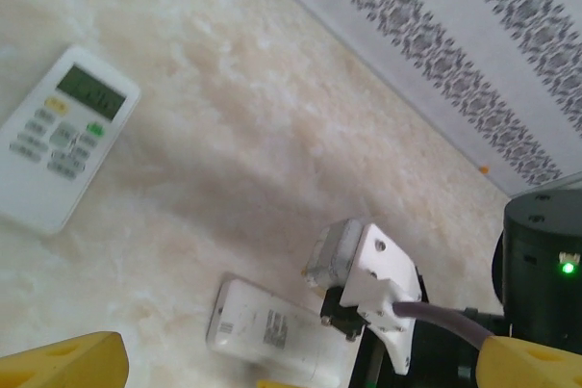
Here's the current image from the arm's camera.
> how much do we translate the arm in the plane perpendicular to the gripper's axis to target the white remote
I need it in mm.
153 left, then 12 up
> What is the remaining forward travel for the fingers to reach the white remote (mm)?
159
